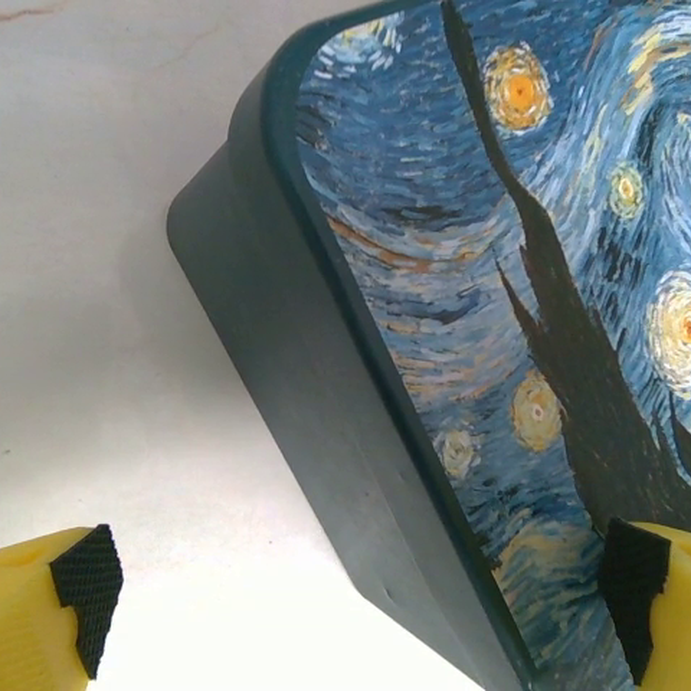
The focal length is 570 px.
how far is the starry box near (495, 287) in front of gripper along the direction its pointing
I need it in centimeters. 0.6 cm
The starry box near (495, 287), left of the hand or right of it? right
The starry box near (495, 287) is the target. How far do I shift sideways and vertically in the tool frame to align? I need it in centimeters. right by 1.9 cm, up by 4.4 cm
